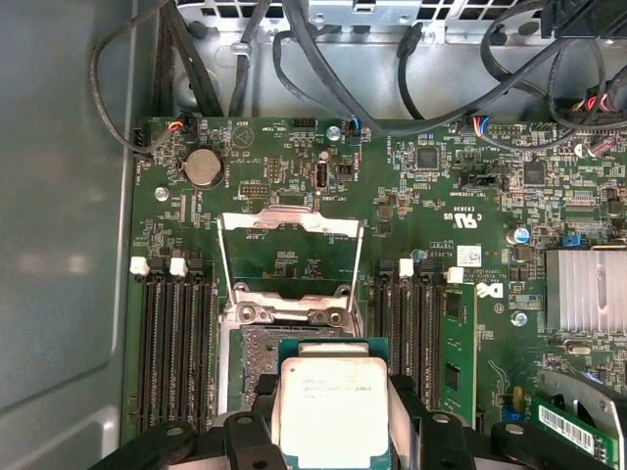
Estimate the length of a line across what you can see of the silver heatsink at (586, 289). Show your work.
Real size ≈ 4.0 cm
Edge pixels: (586, 251), (586, 331)
Size in the image = 331 - 251 = 80 px
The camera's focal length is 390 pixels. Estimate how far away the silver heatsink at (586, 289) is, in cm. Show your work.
Depth = focal length · real size / size in the image = 390 · 4.0 / 80 = 19.5 cm
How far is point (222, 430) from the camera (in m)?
0.110
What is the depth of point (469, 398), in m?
0.172
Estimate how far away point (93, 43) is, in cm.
18.0
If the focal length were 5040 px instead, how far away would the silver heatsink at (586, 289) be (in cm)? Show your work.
Depth = focal length · real size / size in the image = 5040 · 4.0 / 80 = 252.0 cm
